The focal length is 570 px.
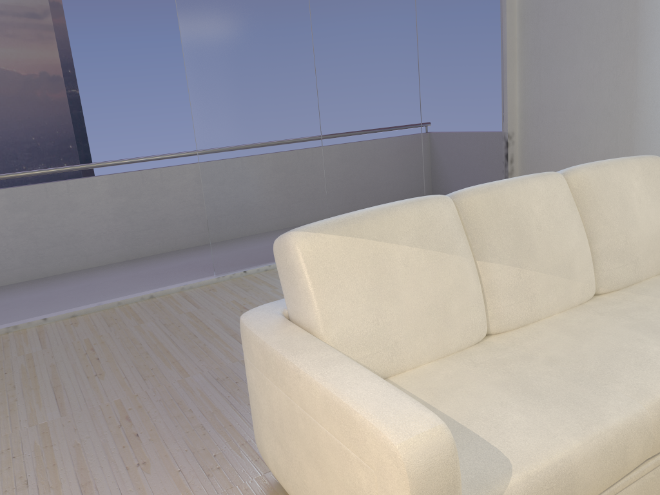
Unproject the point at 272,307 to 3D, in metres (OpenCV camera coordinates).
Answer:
(-0.18, 0.19, 1.82)

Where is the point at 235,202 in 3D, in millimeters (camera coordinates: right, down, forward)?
(-686, -326, 4154)

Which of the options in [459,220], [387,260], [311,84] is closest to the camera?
[387,260]

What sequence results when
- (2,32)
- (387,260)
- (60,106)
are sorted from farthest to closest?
1. (60,106)
2. (2,32)
3. (387,260)

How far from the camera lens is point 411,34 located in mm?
4699

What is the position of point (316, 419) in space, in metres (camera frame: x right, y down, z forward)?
(-0.03, 0.40, 1.35)

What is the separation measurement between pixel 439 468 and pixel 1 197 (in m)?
4.31

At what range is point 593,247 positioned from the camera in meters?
2.20

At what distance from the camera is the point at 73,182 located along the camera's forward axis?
4.58 meters

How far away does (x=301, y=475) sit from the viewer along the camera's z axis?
150cm

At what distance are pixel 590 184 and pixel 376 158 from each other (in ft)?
8.57

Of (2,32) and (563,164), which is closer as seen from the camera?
(563,164)

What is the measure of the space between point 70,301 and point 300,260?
9.30 ft

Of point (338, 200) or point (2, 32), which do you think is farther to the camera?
point (2, 32)

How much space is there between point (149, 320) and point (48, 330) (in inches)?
23.9

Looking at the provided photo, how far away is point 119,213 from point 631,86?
424 centimetres

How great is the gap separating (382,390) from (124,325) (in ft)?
8.47

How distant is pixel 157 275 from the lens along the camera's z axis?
434 centimetres

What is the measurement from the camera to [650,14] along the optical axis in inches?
166

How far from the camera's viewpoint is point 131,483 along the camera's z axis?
1935 mm

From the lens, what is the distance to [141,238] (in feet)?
16.2

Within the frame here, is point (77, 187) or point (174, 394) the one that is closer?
point (174, 394)

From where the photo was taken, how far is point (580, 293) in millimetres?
2107
